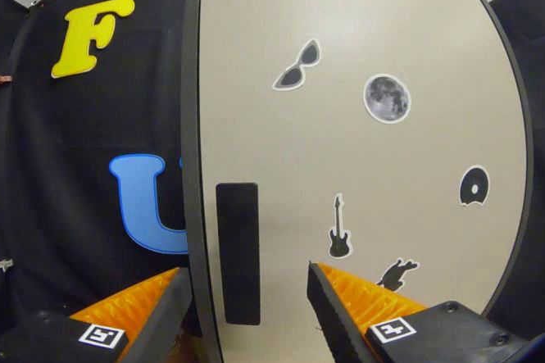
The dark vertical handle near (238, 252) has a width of three centimetres.
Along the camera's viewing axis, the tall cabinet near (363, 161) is twenty centimetres out.
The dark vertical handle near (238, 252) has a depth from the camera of twenty-one centimetres.
